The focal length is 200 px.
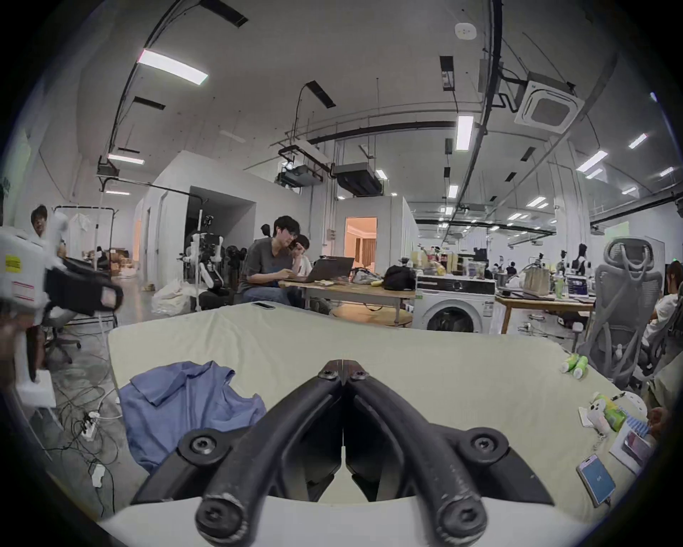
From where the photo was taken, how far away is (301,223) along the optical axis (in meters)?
6.333

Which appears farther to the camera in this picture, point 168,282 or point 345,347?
point 168,282

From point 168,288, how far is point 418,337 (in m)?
3.818

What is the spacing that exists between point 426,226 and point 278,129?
22.237 ft

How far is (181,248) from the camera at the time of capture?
3.224 m

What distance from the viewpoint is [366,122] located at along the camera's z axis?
15.633ft

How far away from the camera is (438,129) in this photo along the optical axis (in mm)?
4778

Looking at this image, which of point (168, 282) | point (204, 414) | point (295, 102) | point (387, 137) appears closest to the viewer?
point (204, 414)

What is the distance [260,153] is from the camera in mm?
5957

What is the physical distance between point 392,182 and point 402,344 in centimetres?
834.3

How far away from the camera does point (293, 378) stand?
0.524m

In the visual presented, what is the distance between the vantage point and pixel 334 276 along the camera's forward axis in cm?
166.7

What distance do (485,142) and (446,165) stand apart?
207.2 centimetres

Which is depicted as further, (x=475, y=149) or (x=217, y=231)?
(x=217, y=231)

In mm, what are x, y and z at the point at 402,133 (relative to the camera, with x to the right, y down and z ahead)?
(1964, -4523, 5348)

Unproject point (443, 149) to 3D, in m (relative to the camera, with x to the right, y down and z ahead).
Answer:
(3.643, -4.440, 5.781)

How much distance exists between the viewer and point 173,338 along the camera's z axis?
591 mm

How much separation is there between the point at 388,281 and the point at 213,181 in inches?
176.06

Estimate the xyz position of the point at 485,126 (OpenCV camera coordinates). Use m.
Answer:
(2.714, -2.772, 2.499)

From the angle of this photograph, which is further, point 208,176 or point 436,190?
point 436,190

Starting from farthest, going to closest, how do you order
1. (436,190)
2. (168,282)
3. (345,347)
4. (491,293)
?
1. (436,190)
2. (168,282)
3. (491,293)
4. (345,347)

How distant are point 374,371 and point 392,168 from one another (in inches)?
336.16

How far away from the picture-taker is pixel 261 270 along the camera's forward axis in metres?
1.613
